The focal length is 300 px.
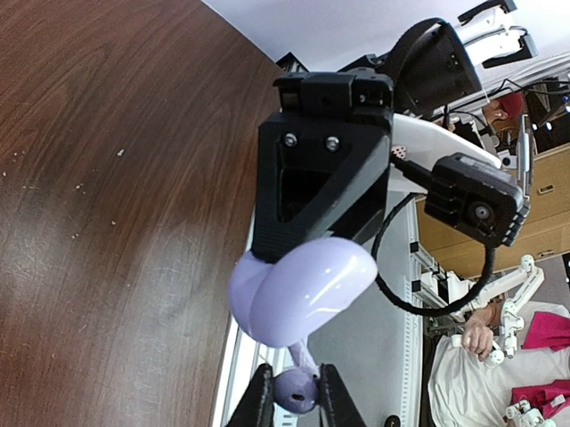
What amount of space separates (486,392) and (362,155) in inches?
37.15

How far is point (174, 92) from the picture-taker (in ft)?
1.123

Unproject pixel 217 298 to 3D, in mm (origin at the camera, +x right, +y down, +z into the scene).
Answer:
(-83, 83, 316)

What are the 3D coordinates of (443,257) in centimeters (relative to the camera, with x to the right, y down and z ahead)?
(141.5, 32.9, 257.9)

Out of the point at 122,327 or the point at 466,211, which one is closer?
the point at 466,211

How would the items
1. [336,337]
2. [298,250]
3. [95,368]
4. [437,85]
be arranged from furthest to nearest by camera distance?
1. [336,337]
2. [95,368]
3. [437,85]
4. [298,250]

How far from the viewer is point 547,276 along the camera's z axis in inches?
82.83

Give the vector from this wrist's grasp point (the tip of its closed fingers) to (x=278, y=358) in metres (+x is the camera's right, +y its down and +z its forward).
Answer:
(-0.019, 0.117, 0.255)

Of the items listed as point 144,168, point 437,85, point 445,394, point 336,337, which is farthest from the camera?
point 445,394

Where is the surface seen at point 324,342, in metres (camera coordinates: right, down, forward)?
(0.047, 0.177, 0.419)

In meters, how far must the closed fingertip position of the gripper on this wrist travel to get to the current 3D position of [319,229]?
0.055

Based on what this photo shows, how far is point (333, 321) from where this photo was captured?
1.473 feet

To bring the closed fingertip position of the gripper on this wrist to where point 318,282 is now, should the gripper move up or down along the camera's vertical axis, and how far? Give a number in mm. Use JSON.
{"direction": "up", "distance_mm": 37}

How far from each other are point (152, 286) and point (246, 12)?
53.9 centimetres

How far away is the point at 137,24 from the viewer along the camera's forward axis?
1.042 ft

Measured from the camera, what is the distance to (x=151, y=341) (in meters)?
0.247

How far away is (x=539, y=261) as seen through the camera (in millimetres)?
2172

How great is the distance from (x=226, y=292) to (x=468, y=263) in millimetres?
2736

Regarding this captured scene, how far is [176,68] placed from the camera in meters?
0.355

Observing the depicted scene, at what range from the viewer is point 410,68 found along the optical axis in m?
0.178

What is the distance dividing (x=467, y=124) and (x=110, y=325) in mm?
778

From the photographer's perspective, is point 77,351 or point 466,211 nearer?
point 466,211

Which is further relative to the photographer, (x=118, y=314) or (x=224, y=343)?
(x=224, y=343)

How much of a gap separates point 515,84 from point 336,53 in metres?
0.387

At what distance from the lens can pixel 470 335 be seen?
630 mm

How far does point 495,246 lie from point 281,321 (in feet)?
0.389

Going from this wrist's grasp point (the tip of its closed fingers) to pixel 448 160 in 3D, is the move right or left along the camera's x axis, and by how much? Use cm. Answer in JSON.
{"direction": "right", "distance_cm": 7.7}
